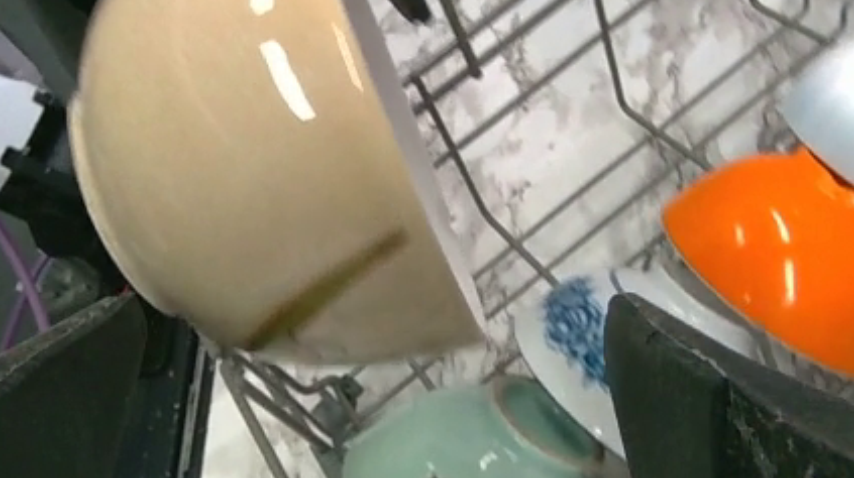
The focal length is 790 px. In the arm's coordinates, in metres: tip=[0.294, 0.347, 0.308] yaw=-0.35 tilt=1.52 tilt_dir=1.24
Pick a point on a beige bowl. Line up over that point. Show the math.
Beige bowl: at (253, 162)
Going straight down, the gripper lands at: (369, 313)
Error right in the image ~ -0.005 m
Error up in the image ~ 0.009 m
Image right, in the arm's axes = (cos(yaw), sin(yaw)) = (cos(-0.35), sin(-0.35)) = (0.939, -0.343)
Image up, in the arm's axes = (-sin(yaw), cos(yaw)) = (0.343, 0.939)
Move = error right * image right + error up * image up = -0.005 * (0.939, -0.343) + 0.009 * (0.343, 0.939) = (-0.002, 0.010) m
Target = tip + move = (0.294, 0.347) + (-0.002, 0.010) = (0.292, 0.357) m
Length of the move = sqrt((-0.002)**2 + 0.010**2) = 0.010 m
Already lined up (within 0.02 m)? 0.010 < 0.02, so yes
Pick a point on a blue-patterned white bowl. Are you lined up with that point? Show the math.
Blue-patterned white bowl: at (562, 329)
Going straight down, the gripper lands at: (369, 313)
Error right in the image ~ 0.019 m
Error up in the image ~ 0.078 m (measured in the arm's xy plane; from this camera angle, the point appears below the landing spot)
Image right, in the arm's axes = (cos(yaw), sin(yaw)) = (cos(-0.35), sin(-0.35)) = (0.939, -0.343)
Image up, in the arm's axes = (-sin(yaw), cos(yaw)) = (0.343, 0.939)
Move = error right * image right + error up * image up = 0.019 * (0.939, -0.343) + 0.078 * (0.343, 0.939) = (0.045, 0.067) m
Target = tip + move = (0.294, 0.347) + (0.045, 0.067) = (0.339, 0.414) m
Length of the move = sqrt(0.045**2 + 0.067**2) = 0.081 m
Lined up (within 0.02 m)? 0.081 >= 0.02, so no
